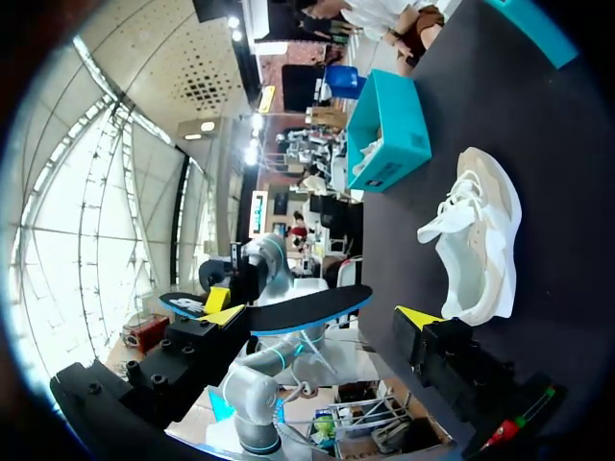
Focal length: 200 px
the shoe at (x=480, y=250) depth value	19 centimeters
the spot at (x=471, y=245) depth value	20 centimeters
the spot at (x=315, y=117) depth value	477 centimeters
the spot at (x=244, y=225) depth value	693 centimeters
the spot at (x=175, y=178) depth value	493 centimeters
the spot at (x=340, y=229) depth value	188 centimeters
